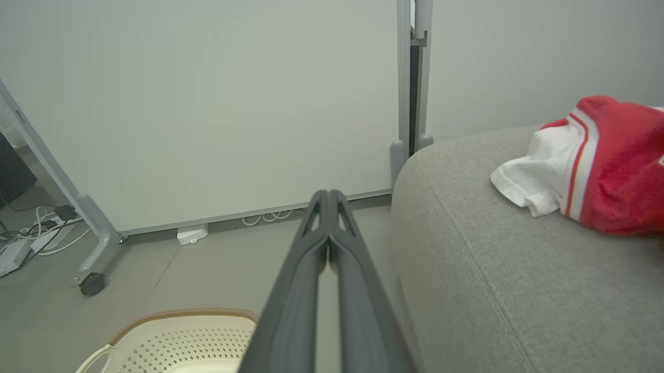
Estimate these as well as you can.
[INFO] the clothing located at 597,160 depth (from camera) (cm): 20
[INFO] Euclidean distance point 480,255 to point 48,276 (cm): 125
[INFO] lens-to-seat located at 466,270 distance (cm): 24
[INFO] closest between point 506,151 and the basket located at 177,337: point 506,151
